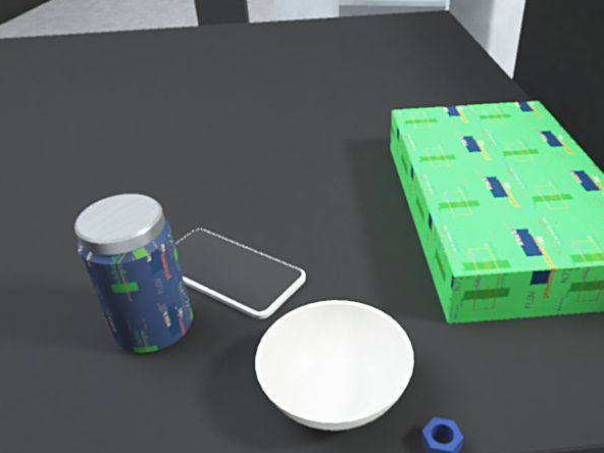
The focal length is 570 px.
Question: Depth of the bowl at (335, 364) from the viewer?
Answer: 19 in

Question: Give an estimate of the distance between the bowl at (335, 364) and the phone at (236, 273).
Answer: 6 in

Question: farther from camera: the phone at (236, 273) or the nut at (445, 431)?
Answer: The phone

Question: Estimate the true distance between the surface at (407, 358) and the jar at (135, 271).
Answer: 9 in

